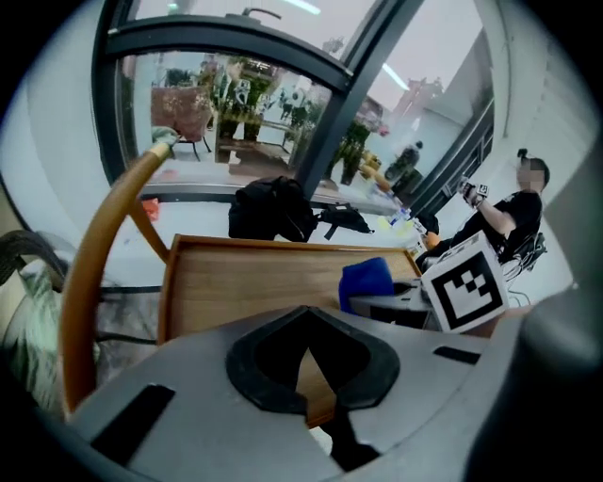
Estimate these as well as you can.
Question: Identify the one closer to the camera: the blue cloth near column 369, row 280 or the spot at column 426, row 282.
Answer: The spot at column 426, row 282

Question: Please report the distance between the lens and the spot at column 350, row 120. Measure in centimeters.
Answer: 46.9 cm

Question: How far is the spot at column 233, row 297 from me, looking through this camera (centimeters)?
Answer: 18.5 cm

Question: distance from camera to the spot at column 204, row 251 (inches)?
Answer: 7.9 in

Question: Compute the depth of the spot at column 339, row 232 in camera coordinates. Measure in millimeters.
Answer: 854 mm

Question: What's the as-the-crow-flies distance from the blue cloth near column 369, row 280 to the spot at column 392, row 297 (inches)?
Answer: 1.7 in

